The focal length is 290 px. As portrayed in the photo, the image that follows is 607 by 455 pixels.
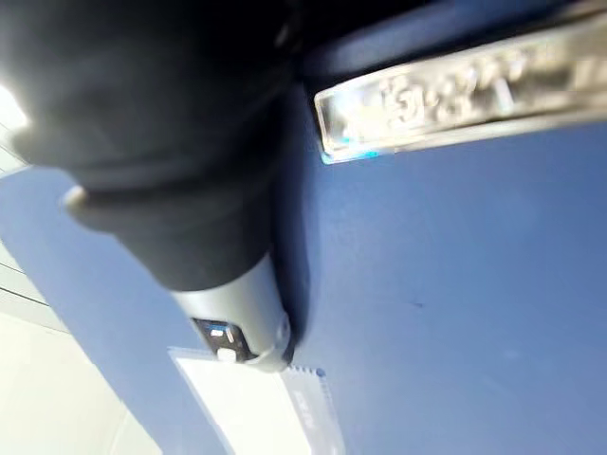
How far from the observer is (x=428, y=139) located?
70 millimetres

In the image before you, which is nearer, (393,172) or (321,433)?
(393,172)

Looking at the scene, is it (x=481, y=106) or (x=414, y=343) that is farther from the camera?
(x=414, y=343)

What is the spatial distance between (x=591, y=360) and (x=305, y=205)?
8.9cm

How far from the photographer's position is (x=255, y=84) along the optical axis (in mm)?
56

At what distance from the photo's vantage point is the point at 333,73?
0.06m

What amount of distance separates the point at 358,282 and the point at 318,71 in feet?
0.18

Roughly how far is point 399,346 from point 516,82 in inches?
2.96

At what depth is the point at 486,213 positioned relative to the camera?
6.6 centimetres

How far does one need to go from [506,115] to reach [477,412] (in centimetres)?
10.9

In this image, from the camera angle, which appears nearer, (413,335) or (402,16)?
(402,16)

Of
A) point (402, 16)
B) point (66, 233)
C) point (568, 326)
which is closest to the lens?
point (402, 16)

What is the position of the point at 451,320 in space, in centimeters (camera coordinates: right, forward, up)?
(4.5, 8.2, -2.4)

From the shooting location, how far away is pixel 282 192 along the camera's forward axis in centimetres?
8.0

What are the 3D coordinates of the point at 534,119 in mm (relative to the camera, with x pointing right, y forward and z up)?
(50, 60, 25)

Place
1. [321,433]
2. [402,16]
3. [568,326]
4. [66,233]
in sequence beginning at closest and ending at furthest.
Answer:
1. [402,16]
2. [568,326]
3. [66,233]
4. [321,433]

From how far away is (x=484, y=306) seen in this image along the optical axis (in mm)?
77

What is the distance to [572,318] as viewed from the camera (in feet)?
0.24

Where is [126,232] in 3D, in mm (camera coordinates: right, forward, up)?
(-39, 66, 1)

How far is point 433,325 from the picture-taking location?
85 millimetres

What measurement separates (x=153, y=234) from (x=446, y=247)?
0.07 metres

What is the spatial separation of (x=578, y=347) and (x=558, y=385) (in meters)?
0.02

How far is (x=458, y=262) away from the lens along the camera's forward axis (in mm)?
73
